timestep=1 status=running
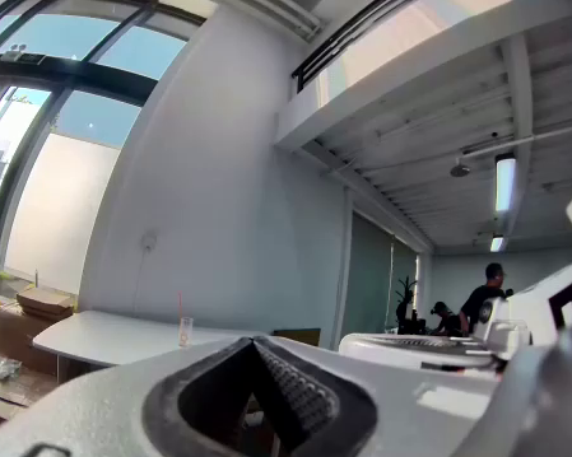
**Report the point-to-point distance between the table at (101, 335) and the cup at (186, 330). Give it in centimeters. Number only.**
38

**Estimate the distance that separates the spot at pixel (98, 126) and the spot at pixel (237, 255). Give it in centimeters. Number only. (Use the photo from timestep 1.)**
168

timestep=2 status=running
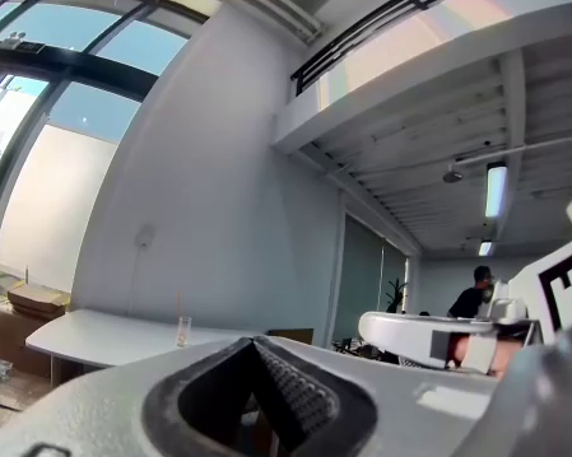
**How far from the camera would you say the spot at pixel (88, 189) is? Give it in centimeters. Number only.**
98

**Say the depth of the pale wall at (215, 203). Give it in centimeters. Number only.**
134

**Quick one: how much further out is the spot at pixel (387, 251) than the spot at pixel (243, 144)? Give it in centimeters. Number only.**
213

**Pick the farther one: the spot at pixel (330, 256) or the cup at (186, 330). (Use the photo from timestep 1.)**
spot at pixel (330, 256)

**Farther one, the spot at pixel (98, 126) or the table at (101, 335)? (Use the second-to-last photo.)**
spot at pixel (98, 126)

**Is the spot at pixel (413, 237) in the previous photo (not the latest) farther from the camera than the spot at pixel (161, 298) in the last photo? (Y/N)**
Y

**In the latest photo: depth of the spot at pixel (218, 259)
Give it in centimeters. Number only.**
129

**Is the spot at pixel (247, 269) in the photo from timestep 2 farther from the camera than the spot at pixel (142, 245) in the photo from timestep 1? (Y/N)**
Y

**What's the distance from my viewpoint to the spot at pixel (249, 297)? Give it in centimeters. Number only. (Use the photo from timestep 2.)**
140

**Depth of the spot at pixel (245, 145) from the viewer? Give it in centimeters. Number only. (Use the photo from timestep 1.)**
157

